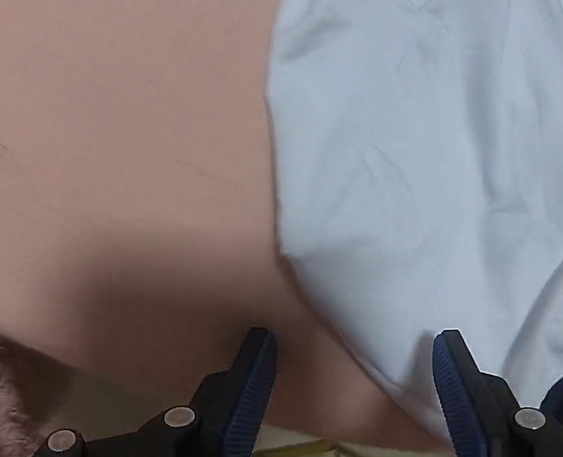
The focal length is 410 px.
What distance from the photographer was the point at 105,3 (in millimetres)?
134

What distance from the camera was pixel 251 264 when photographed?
14.2cm

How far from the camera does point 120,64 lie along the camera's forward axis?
0.442 ft

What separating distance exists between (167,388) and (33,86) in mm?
119

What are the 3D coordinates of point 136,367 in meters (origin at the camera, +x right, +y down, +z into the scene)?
(-0.052, 0.047, 0.132)

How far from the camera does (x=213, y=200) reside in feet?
0.462

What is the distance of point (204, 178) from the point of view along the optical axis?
5.53 inches

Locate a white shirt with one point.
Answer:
(492, 123)

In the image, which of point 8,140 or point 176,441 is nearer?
point 176,441

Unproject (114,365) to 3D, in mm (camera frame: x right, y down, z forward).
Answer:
(-60, 47, 130)

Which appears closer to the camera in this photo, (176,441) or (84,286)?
(176,441)

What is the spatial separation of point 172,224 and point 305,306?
0.178 ft

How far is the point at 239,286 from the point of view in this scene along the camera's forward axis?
0.462 feet

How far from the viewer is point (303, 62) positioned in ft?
0.480

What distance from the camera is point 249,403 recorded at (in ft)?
0.304

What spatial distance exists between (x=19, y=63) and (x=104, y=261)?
0.084 meters

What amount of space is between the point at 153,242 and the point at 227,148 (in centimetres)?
4.1
